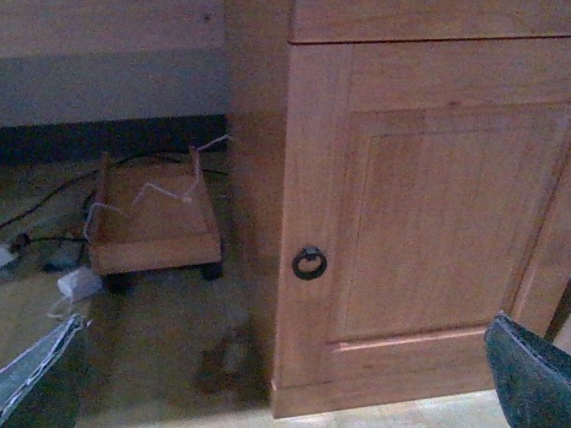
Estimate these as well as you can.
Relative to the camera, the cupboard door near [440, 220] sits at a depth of fifty-eight centimetres.
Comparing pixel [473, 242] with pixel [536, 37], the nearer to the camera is pixel [536, 37].
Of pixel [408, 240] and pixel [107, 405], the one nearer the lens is pixel [408, 240].
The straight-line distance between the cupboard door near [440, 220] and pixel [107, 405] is fifty-five centimetres.
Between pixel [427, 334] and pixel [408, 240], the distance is sixteen centimetres.
